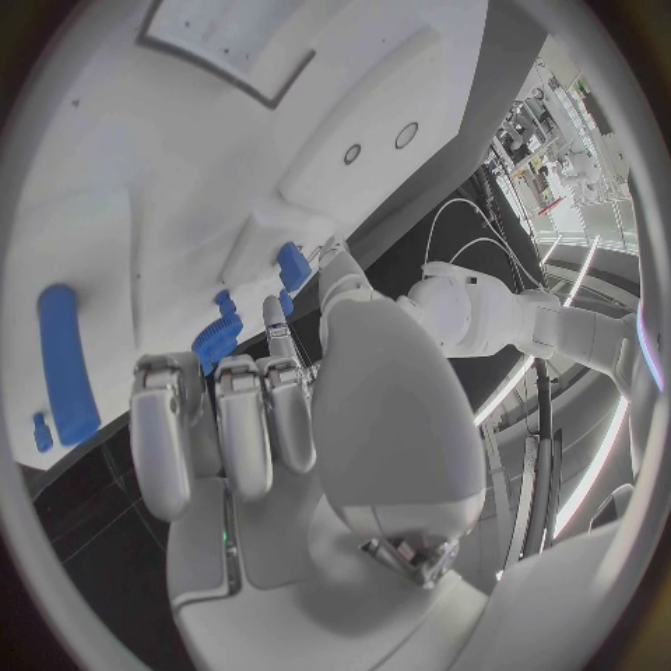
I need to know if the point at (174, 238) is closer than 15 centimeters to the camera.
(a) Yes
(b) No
a
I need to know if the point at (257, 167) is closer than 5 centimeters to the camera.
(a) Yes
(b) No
b
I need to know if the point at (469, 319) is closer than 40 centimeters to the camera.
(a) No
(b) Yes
b
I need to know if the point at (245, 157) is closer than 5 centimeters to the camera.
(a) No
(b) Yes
a
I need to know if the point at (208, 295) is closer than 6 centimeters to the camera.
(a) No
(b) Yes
a
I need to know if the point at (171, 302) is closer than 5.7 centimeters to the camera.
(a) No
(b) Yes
a
